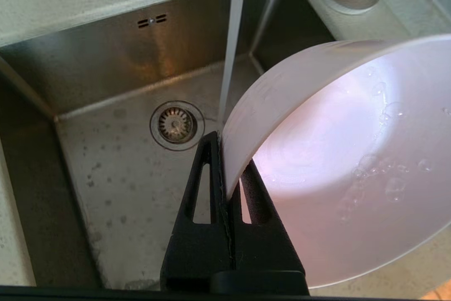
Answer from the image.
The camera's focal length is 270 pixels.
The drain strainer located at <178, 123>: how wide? About 111mm.
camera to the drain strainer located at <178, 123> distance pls 561mm from the camera.
